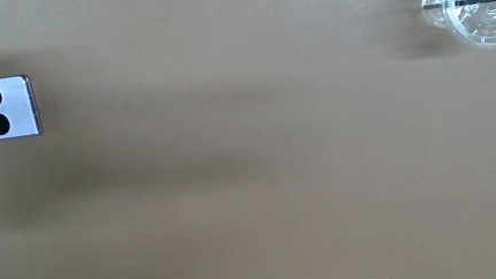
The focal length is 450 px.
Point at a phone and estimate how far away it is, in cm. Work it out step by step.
Pixel: (8, 110)
Endpoints: (0, 79), (16, 137)
Size in the image = √((16 - 0)² + (137 - 79)²) = 60 px
True size ≈ 8.3 cm
Distance from the camera = focal length · true size / size in the image = 450 · 8.3 / 60 = 62.3 cm
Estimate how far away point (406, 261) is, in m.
0.661
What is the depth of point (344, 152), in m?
0.626
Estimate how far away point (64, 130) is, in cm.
63.9
